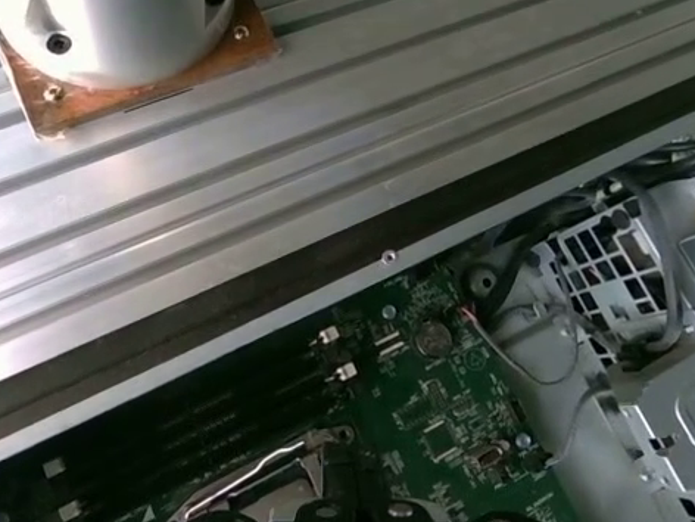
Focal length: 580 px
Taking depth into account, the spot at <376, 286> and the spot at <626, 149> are 6.3 inches apart.
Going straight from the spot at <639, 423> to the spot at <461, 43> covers 10.8 inches.
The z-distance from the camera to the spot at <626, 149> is 7.9 inches.
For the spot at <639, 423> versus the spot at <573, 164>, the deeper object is the spot at <639, 423>.
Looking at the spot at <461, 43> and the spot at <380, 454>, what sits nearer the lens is the spot at <380, 454>.
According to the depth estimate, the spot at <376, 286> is 12.9 inches from the camera.
